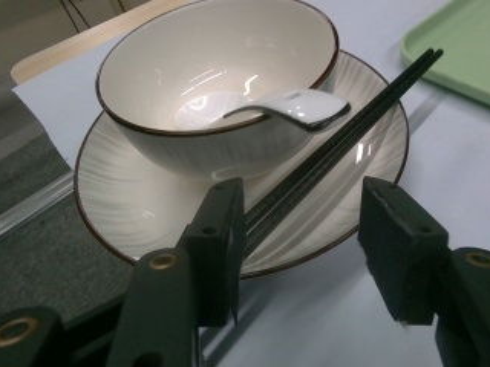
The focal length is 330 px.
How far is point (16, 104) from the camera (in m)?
1.458
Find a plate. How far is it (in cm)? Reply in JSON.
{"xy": [138, 202], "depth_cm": 18.8}
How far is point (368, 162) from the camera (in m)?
0.184
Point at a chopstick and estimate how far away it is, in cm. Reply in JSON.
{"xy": [267, 213], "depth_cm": 14.1}
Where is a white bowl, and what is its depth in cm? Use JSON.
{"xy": [222, 52], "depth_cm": 20.2}
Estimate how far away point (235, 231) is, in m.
0.084
